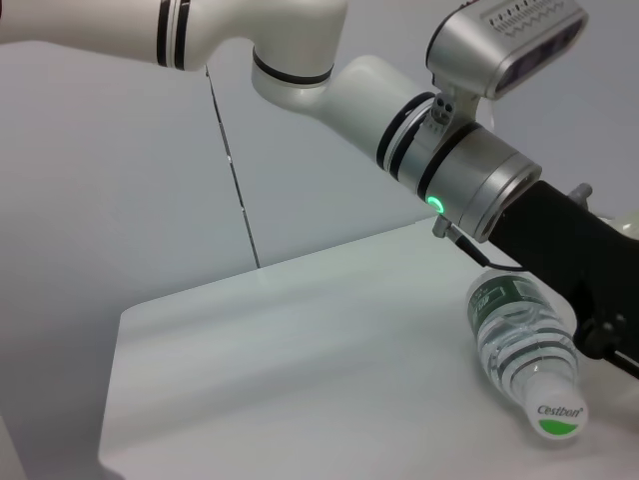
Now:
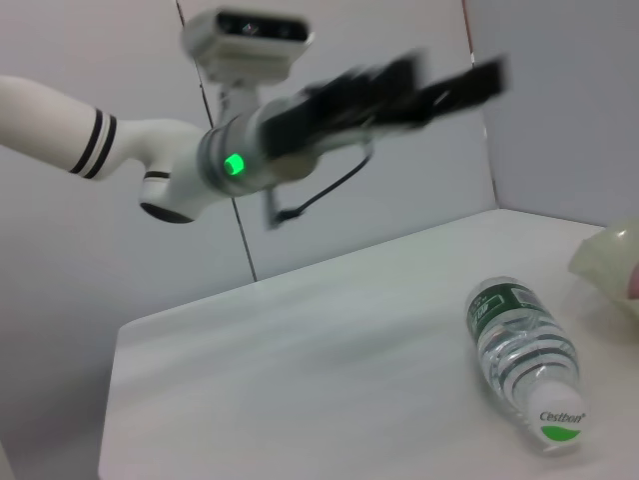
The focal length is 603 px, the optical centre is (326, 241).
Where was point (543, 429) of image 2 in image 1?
[541, 422]
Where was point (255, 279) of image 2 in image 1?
[258, 264]
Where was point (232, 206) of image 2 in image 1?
[235, 191]
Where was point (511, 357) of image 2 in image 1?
[511, 350]
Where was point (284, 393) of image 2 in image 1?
[284, 379]
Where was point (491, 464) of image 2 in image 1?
[488, 455]
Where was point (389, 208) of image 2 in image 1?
[393, 196]
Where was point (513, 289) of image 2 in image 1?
[515, 281]
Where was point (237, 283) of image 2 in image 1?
[239, 268]
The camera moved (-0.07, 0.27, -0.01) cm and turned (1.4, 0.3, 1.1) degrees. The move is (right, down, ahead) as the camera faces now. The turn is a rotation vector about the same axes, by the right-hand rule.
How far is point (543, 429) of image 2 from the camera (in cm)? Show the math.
Match in image 1: (541, 422)
Lens distortion: small
Without the rotation = (541, 422) rotated by (-1.4, -0.3, -1.1) degrees = (543, 434)
Disparity in y = 434 - 429 = 5 px, too small to triangulate
Depth ~ 33.4 cm
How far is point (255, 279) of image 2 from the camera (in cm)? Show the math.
Match in image 1: (258, 264)
Lens distortion: small
Without the rotation = (258, 264) rotated by (-1.4, -0.3, -1.1) degrees = (255, 280)
Disparity in y = 280 - 279 = 1 px, too small to triangulate
Depth ~ 89.4 cm
